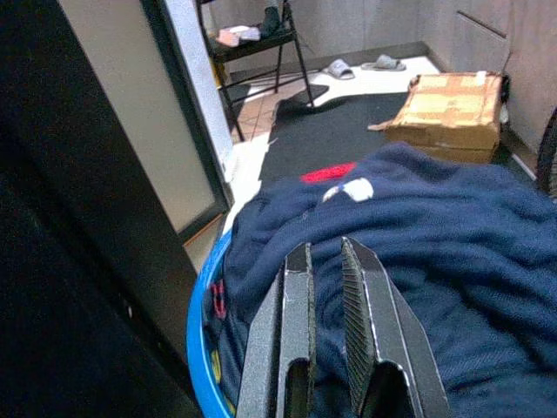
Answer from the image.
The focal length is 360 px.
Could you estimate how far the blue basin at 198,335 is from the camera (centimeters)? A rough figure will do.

26 centimetres.

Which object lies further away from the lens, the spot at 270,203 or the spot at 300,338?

The spot at 270,203.

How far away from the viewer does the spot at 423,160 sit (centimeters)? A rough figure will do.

33 centimetres.

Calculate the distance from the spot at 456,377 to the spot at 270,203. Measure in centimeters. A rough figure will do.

18 centimetres.

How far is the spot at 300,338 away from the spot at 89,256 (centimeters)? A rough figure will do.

23 centimetres.

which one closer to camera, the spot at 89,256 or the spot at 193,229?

The spot at 89,256.

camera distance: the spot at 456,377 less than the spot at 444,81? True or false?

True.

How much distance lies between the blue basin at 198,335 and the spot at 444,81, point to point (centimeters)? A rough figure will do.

124 centimetres.

